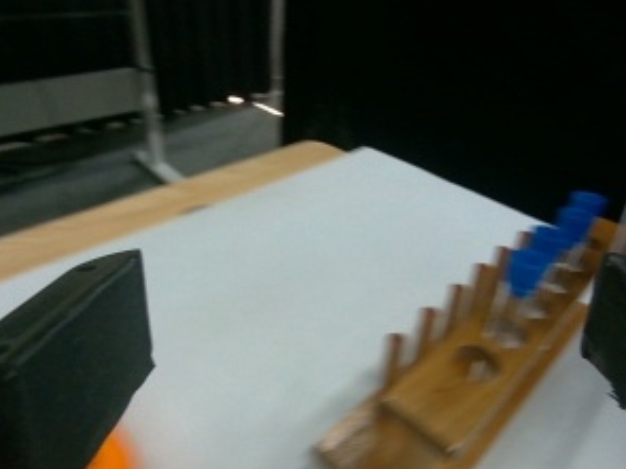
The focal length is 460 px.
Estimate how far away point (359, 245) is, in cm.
43.2
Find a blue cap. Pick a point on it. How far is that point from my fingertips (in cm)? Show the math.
Where the fingertips would meet: pixel (362, 283), depth ≈ 11.4 cm
Blue cap: pixel (527, 268), depth ≈ 20.6 cm
Forward = object depth - fingertip depth = 20.6 - 11.4 = 9.2 cm
Right of the fingertips ≈ 8.2 cm
Down from the fingertips ≈ -0.1 cm
Straight-line distance = sqrt(forward^2 + right^2 + down^2) = sqrt(9.2^2 + 8.2^2 + (-0.1)^2) = 12.3 cm
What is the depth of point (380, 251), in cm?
42.6
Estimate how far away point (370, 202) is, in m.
0.50
